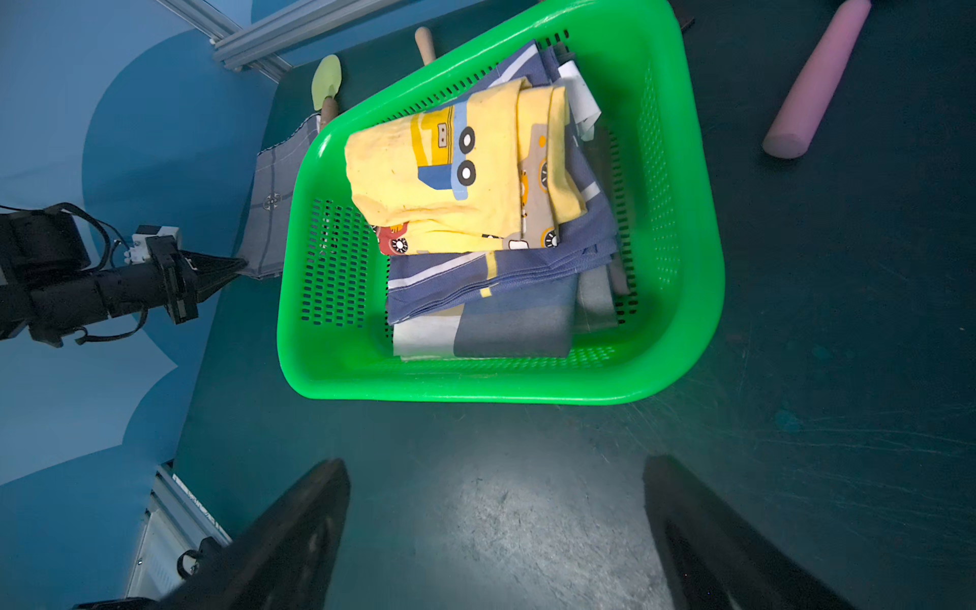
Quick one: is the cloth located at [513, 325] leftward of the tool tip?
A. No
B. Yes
A.
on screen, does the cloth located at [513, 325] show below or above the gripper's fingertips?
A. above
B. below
A.
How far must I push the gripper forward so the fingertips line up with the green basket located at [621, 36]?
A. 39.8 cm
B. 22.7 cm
B.
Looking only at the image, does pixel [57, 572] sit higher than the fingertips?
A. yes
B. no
B.
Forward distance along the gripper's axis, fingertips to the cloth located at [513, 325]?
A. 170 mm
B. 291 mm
A.
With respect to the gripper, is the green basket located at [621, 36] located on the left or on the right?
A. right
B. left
A.
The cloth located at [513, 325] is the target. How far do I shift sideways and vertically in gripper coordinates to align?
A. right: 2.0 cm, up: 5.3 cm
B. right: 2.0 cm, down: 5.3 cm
B.
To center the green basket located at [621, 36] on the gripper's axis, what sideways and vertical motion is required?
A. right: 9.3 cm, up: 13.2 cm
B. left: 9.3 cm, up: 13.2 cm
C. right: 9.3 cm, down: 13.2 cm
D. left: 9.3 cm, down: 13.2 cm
A.
